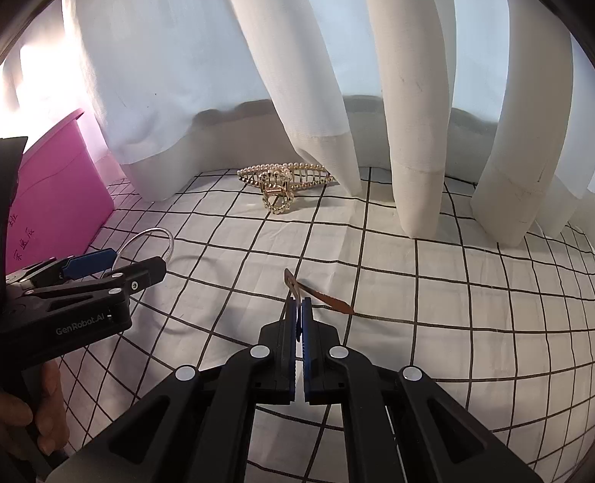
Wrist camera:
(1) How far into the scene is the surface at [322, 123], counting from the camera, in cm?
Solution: 17.3
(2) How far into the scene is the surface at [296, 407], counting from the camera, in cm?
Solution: 11.6
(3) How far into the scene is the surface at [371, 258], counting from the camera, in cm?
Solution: 18.0
